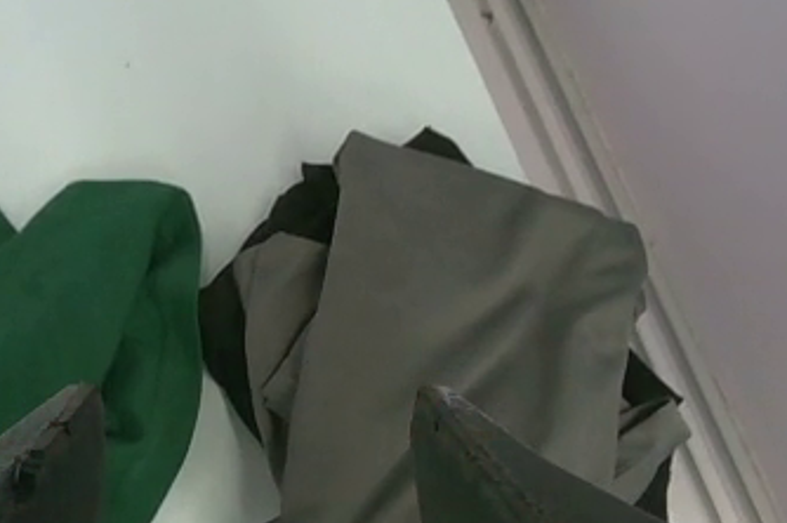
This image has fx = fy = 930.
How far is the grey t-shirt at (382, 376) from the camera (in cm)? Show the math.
True size ≈ 16.3 cm
Edge pixels: (251, 378), (621, 375)
Apparent size = √((621 − 251)² + (378 − 375)²) = 370 px
Depth = focal length × true size ÷ apparent size = 930 × 16.3 ÷ 370 = 41.0 cm
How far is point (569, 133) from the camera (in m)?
0.57
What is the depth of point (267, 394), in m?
0.40
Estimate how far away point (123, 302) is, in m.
0.43
